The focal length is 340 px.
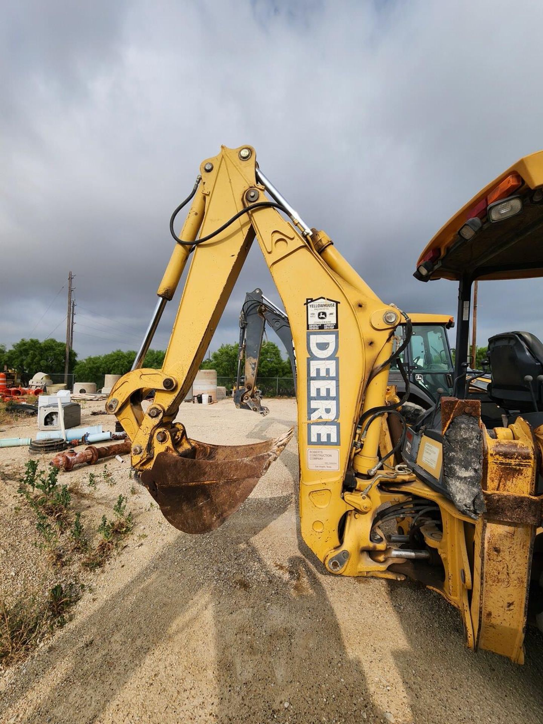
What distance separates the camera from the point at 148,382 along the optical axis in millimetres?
2430

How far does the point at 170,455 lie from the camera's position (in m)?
2.27

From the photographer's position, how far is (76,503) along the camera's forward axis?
4.27 metres

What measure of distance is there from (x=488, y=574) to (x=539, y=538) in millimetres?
361

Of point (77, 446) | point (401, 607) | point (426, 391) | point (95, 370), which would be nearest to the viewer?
point (401, 607)

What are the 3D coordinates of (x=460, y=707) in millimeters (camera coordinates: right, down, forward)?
(985, 1794, 1762)

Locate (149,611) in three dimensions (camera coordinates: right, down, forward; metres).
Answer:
(-0.87, 1.80, 2.44)

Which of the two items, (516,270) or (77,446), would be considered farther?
(77,446)

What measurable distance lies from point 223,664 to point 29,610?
148 centimetres

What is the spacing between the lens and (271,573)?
290 centimetres

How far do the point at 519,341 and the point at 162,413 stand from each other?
257 cm

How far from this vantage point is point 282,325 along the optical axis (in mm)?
7406

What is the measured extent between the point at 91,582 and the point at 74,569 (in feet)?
0.92

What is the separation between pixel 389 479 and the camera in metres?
2.14

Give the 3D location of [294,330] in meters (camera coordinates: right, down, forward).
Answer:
(0.15, -0.21, 2.26)

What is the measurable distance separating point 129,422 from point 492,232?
2.84m

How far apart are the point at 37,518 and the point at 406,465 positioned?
12.7 ft

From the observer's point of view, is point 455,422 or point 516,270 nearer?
point 455,422

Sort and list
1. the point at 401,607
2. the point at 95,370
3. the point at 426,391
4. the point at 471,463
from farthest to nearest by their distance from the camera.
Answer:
the point at 95,370 > the point at 426,391 > the point at 401,607 > the point at 471,463

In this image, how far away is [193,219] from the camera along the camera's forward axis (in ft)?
8.64

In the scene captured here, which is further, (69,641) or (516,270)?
(516,270)

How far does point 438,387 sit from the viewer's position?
5.81m

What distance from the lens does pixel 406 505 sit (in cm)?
226
